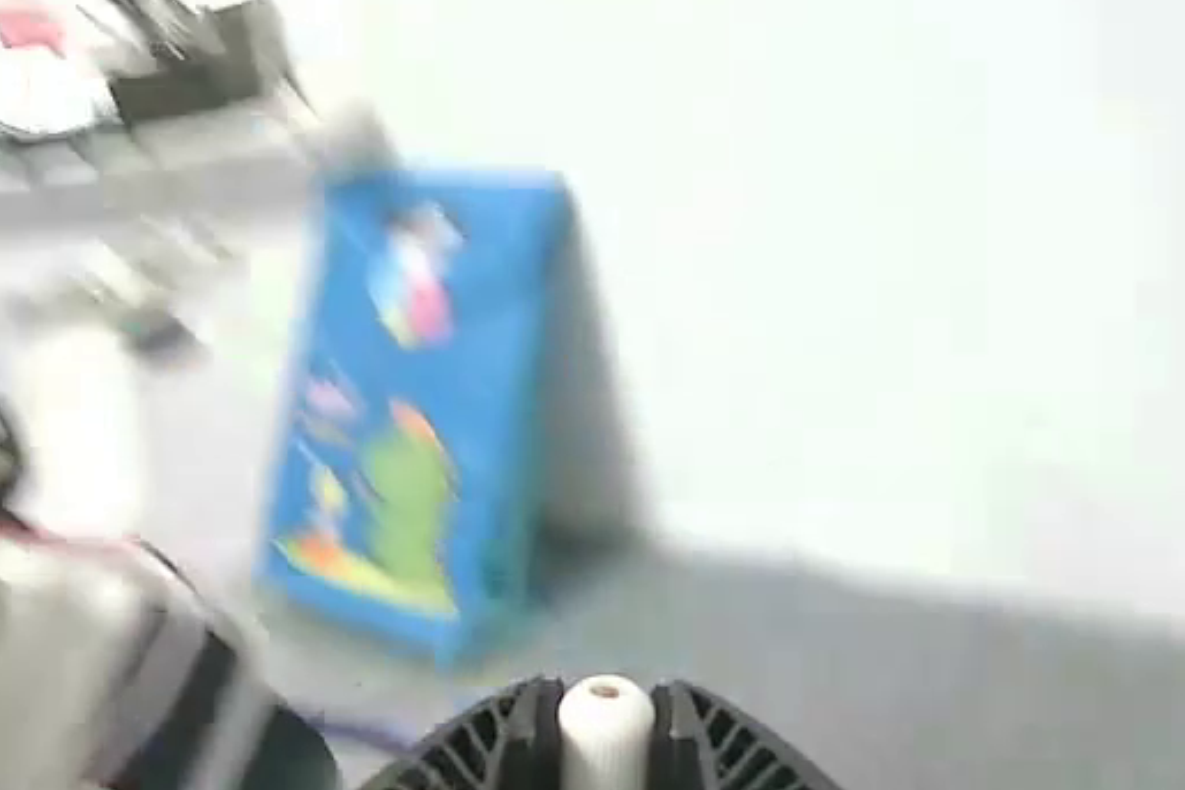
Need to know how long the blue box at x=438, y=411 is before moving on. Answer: 274 millimeters
